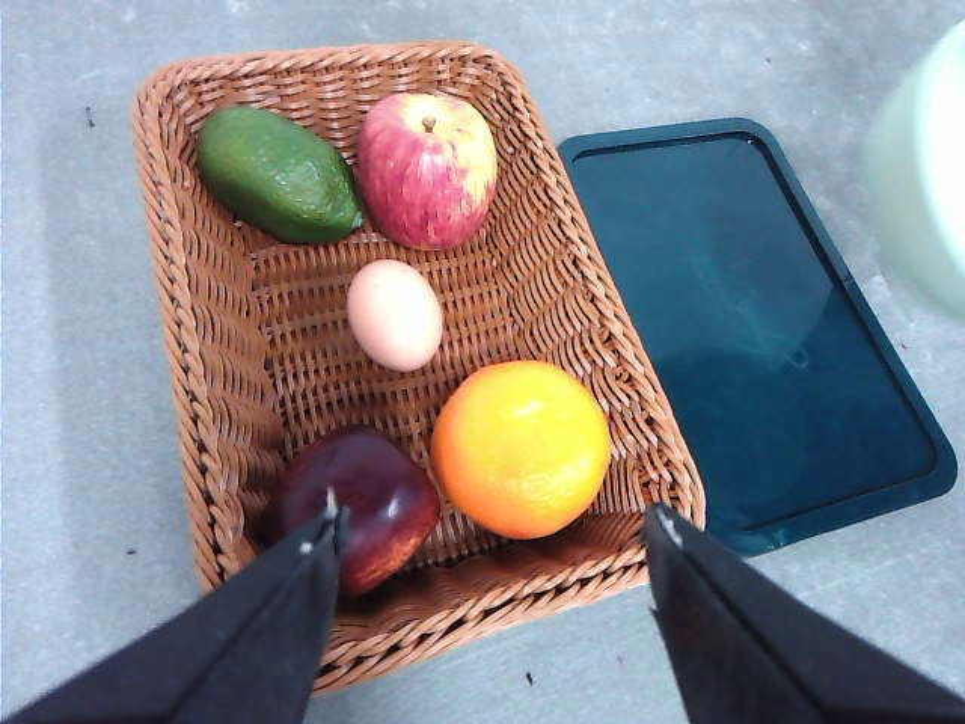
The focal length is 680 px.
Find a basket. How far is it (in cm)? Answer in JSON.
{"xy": [269, 368], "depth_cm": 33.7}
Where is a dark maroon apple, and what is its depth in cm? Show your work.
Position in the image: (389, 498)
Edges: (290, 465), (414, 550)
Apparent span = √((414 − 290)² + (550 − 465)²) = 150 px
Actual span ≈ 5.9 cm
Depth = focal length × actual span ÷ apparent span = 680 × 5.9 ÷ 150 = 26.7 cm
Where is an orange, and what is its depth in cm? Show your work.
Position in the image: (520, 436)
Edges: (460, 509), (583, 386)
Apparent span = √((583 − 460)² + (509 − 386)²) = 174 px
Actual span ≈ 7.4 cm
Depth = focal length × actual span ÷ apparent span = 680 × 7.4 ÷ 174 = 28.9 cm
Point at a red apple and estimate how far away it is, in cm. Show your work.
Position in the image: (427, 151)
Edges: (426, 94), (426, 248)
Apparent span = 248 − 94 = 154 px
Actual span ≈ 7.6 cm
Depth = focal length × actual span ÷ apparent span = 680 × 7.6 ÷ 154 = 33.6 cm
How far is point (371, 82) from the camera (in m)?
0.373
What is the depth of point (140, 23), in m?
0.431
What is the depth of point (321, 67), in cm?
35.9
